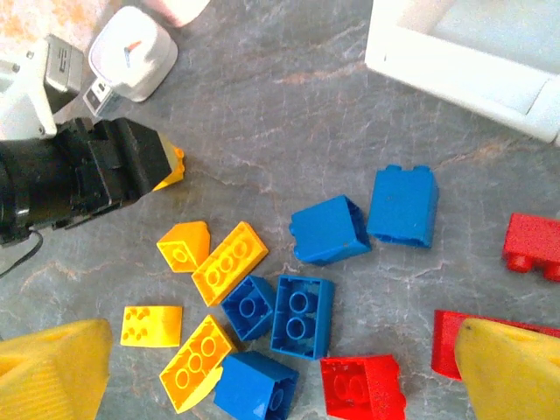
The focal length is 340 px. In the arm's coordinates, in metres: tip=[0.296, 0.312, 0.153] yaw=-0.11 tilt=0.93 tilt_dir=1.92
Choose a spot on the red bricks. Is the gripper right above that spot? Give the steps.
Red bricks: at (363, 385)
Where the gripper would land: (400, 332)
Gap right in the image ≈ -0.016 m
Gap up in the image ≈ -0.026 m
Image right, in the arm's axes = (cos(yaw), sin(yaw)) = (cos(-0.11), sin(-0.11)) = (0.994, -0.110)
Image up, in the arm's axes = (-sin(yaw), cos(yaw)) = (0.110, 0.994)
Move = gap right × image right + gap up × image up = -0.016 × (0.994, -0.110) + (-0.026) × (0.110, 0.994) = (-0.019, -0.024) m
New position = tip + move = (0.296, 0.312) + (-0.019, -0.024) = (0.277, 0.288) m
Length of the move = √((-0.019)² + (-0.024)²) = 0.031 m
Lined up (within 0.02 m)? 0.031 ≥ 0.02, so no
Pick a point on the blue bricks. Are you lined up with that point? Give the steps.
Blue bricks: at (302, 315)
Where the gripper would land: (400, 332)
Gap right in the image ≈ -0.059 m
Gap up in the image ≈ 0.011 m
Image right, in the arm's axes = (cos(yaw), sin(yaw)) = (cos(-0.11), sin(-0.11)) = (0.994, -0.110)
Image up, in the arm's axes = (-sin(yaw), cos(yaw)) = (0.110, 0.994)
Move = gap right × image right + gap up × image up = -0.059 × (0.994, -0.110) + 0.011 × (0.110, 0.994) = (-0.057, 0.017) m
New position = tip + move = (0.296, 0.312) + (-0.057, 0.017) = (0.239, 0.329) m
Length of the move = √((-0.057)² + 0.017²) = 0.059 m
Lined up (within 0.02 m)? 0.059 ≥ 0.02, so no
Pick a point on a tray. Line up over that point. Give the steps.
Tray: at (455, 79)
Where the gripper would land: (400, 332)
Gap right in the image ≈ 0.055 m
Gap up in the image ≈ 0.133 m
Image right, in the arm's axes = (cos(yaw), sin(yaw)) = (cos(-0.11), sin(-0.11)) = (0.994, -0.110)
Image up, in the arm's axes = (-sin(yaw), cos(yaw)) = (0.110, 0.994)
Move = gap right × image right + gap up × image up = 0.055 × (0.994, -0.110) + 0.133 × (0.110, 0.994) = (0.069, 0.126) m
New position = tip + move = (0.296, 0.312) + (0.069, 0.126) = (0.365, 0.438) m
Length of the move = √(0.069² + 0.126²) = 0.144 m
Lined up before the move (within 0.02 m)? 0.144 ≥ 0.02, so no
